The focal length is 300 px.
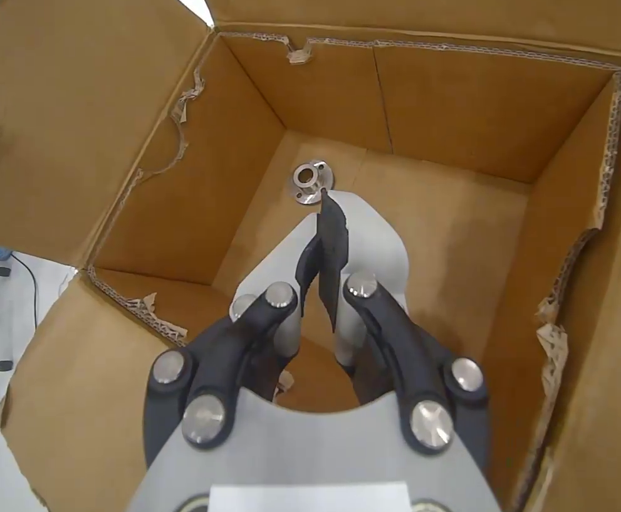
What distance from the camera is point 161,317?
0.693 ft

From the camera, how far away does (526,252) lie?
22.2 cm

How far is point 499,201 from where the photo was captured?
0.901ft

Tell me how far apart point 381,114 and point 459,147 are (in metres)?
0.08

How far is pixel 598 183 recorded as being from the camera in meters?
0.13

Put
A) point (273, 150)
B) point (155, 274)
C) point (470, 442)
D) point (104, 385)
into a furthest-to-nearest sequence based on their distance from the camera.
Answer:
point (273, 150) > point (155, 274) > point (104, 385) > point (470, 442)

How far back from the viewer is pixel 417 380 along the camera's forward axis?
2.65 inches

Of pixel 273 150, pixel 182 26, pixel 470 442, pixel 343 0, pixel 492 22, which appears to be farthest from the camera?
pixel 273 150

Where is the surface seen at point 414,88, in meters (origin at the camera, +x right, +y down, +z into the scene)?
(0.074, -0.120, 0.200)

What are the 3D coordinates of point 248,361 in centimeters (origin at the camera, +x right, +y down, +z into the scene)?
(-1.6, 2.6, 7.8)

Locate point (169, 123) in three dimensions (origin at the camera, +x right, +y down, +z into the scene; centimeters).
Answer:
(-12.2, -11.1, 24.7)

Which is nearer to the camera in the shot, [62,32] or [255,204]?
[62,32]

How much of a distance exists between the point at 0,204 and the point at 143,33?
15.7 cm

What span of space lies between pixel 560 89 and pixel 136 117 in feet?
0.98

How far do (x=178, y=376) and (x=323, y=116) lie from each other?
11.52 inches

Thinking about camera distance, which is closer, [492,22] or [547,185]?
[492,22]

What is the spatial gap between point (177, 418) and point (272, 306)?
0.03m

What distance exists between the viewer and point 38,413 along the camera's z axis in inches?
7.80

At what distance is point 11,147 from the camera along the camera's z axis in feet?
0.61

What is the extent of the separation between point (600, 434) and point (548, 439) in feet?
0.06

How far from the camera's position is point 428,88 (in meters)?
0.19

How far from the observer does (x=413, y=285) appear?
0.29 meters

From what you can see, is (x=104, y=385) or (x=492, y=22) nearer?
(x=492, y=22)
